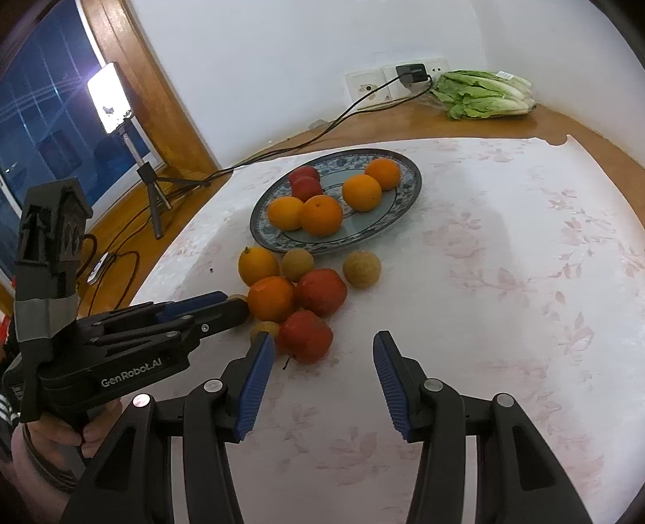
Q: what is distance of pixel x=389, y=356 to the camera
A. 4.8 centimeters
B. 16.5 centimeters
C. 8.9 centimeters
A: C
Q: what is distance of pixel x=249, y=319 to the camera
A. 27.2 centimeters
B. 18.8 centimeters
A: B
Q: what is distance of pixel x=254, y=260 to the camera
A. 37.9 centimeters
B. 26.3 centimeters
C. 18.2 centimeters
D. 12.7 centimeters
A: C
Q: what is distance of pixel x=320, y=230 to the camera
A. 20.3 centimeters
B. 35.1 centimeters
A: A
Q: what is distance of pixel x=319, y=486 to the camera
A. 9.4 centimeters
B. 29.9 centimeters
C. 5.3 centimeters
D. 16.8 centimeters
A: A
